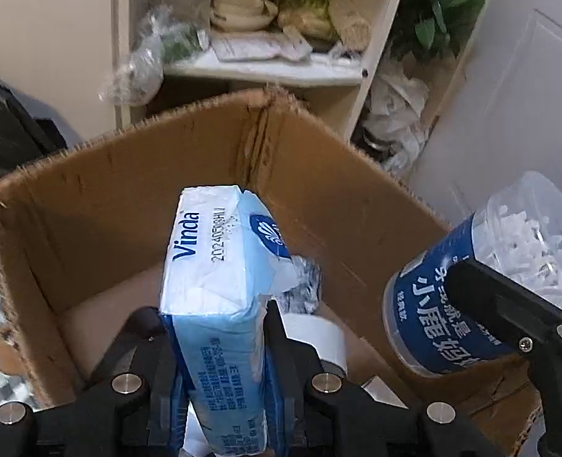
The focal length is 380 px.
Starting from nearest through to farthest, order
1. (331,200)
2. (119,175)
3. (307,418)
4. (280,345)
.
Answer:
(307,418) < (280,345) < (119,175) < (331,200)

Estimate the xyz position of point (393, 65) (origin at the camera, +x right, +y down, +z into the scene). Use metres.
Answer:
(0.305, -0.416, 0.904)

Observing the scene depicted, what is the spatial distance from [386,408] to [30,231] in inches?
8.48

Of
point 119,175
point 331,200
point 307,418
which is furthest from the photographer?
point 331,200

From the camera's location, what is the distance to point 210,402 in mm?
89

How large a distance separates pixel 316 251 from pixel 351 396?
0.249 m

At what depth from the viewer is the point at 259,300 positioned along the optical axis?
0.077m

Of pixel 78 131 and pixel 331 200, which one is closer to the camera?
pixel 331 200

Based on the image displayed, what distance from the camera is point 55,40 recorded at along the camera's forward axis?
509 millimetres

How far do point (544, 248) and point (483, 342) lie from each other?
4.2 centimetres

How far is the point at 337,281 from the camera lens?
1.053 ft

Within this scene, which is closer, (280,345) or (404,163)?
(280,345)

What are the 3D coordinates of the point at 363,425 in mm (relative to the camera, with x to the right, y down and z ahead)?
(18, 40, 69)

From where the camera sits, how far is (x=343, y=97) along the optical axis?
85.2 centimetres

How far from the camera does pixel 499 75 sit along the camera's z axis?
0.753 meters

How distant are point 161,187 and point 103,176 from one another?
53 mm

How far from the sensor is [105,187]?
0.224 m

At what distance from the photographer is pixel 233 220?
0.304 feet

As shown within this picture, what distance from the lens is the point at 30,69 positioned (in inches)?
21.08

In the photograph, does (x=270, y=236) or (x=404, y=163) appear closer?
(x=270, y=236)

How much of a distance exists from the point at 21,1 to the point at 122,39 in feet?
0.650

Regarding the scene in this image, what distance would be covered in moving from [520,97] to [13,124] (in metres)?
1.007

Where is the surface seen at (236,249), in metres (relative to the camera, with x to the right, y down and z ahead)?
(-0.010, 0.005, 0.084)
